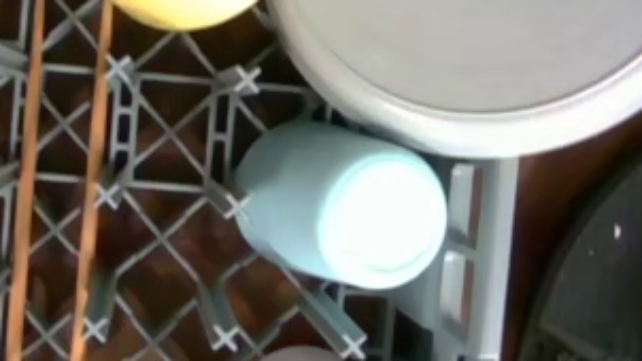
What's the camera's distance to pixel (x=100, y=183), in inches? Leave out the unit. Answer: 13.1
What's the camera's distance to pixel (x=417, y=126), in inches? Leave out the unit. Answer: 11.1
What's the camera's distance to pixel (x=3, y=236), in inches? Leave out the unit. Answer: 13.0
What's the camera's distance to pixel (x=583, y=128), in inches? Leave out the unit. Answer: 10.9
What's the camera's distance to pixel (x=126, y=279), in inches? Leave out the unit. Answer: 13.9
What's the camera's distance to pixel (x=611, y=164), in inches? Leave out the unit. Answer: 16.7
